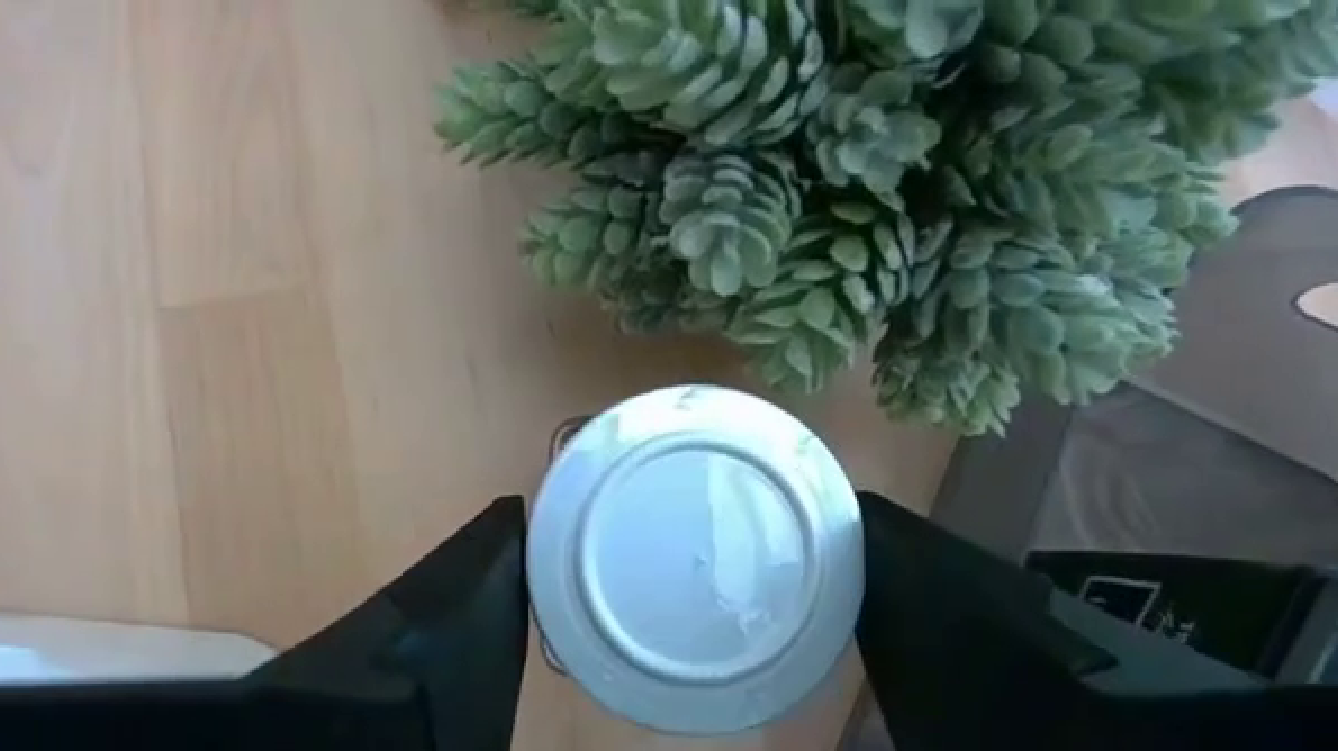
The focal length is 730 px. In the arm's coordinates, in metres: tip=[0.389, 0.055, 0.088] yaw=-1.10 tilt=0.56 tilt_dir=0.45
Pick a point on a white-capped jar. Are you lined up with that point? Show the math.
White-capped jar: at (698, 554)
Spot straight below the gripper: (687, 529)
Error right in the image ~ 0.000 m
Error up in the image ~ -0.004 m
Image right, in the arm's axes = (cos(yaw), sin(yaw)) = (cos(-1.10), sin(-1.10)) = (0.454, -0.891)
Image up, in the arm's axes = (-sin(yaw), cos(yaw)) = (0.891, 0.454)
Move = error right * image right + error up * image up = 0.000 * (0.454, -0.891) + (-0.004) * (0.891, 0.454) = (-0.004, -0.002) m
New position = tip + move = (0.389, 0.055) + (-0.004, -0.002) = (0.385, 0.053) m
Length of the move = sqrt((-0.004)**2 + (-0.002)**2) = 0.004 m
Lined up (within 0.02 m)? 0.004 < 0.02, so yes
